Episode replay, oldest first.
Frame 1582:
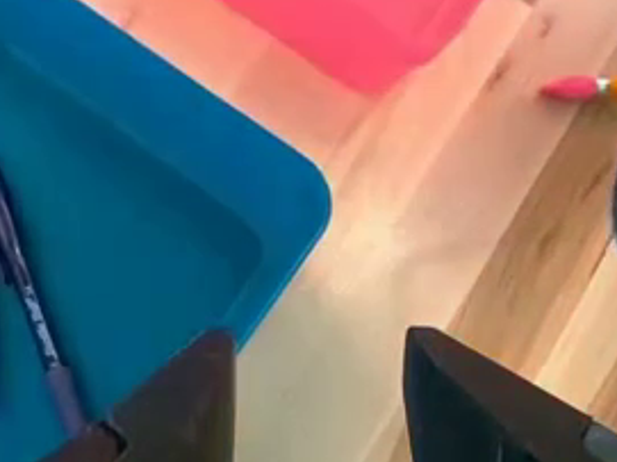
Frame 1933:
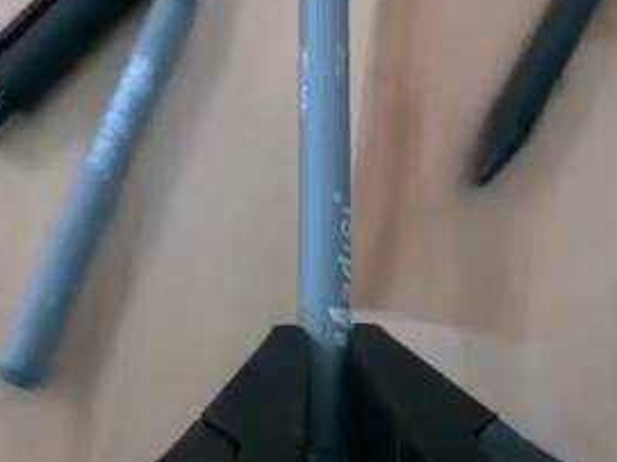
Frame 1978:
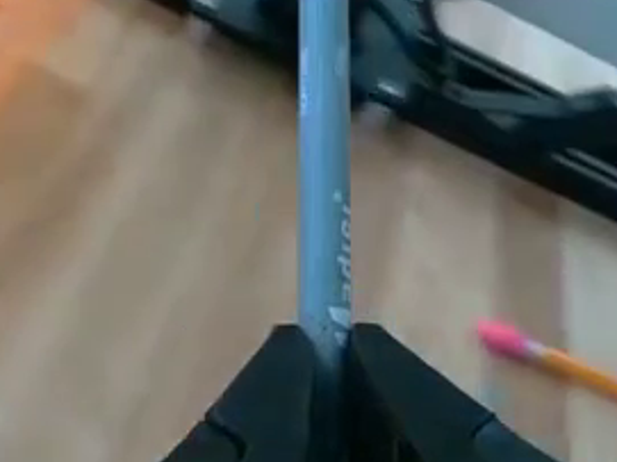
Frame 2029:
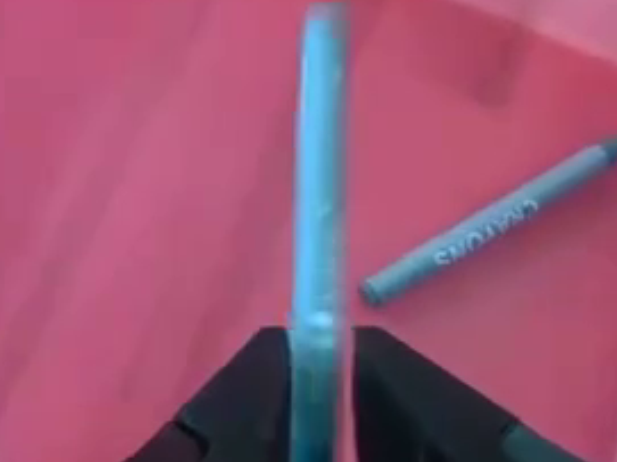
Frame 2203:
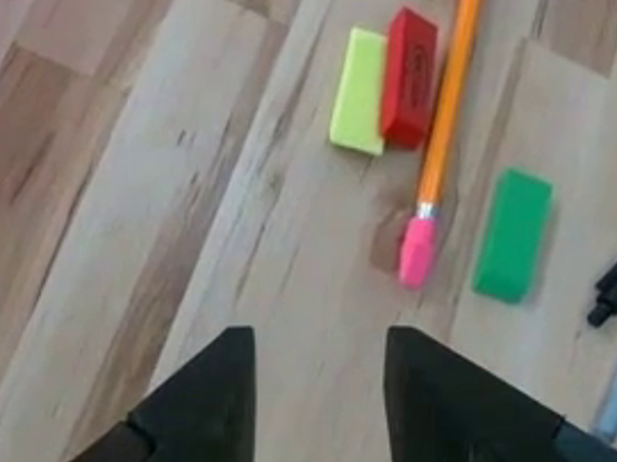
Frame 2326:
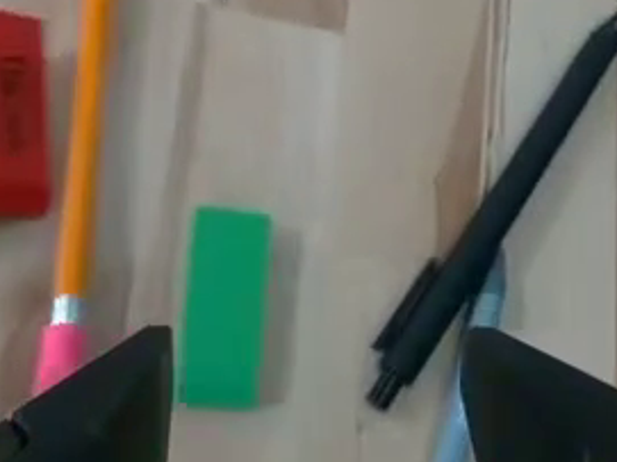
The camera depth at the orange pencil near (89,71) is one hundred eighty-six millimetres.
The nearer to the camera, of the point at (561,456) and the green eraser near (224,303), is the point at (561,456).
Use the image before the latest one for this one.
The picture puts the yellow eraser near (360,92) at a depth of two hundred eighty-two millimetres.
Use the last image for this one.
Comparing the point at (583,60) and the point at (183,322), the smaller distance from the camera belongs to the point at (183,322).
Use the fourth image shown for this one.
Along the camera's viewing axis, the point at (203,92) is two hundred four millimetres out.
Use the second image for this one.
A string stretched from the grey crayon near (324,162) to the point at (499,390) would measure sixty-seven millimetres.
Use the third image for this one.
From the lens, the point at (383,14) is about four hundred three millimetres away.
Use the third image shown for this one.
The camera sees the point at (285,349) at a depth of ninety-five millimetres.
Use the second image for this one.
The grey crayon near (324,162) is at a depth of one hundred six millimetres.
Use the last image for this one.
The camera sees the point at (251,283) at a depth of one hundred eighty-five millimetres.
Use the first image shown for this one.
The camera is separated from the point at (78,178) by three hundred millimetres.
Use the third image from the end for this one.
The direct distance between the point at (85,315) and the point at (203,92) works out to sixty-nine millimetres.
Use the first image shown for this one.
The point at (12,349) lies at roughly two hundred seventy-eight millimetres from the camera.
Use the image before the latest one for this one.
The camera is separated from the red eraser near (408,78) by two hundred seventy-seven millimetres.
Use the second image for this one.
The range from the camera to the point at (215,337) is one hundred thirty-three millimetres.
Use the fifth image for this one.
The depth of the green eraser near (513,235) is two hundred eighty-seven millimetres.
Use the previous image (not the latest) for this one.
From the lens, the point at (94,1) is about two hundred sixty-four millimetres away.
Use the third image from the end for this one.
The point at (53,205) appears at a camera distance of one hundred ninety-two millimetres.
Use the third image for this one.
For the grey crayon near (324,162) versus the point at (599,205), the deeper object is the point at (599,205).
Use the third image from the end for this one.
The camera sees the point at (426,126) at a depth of two hundred seven millimetres.
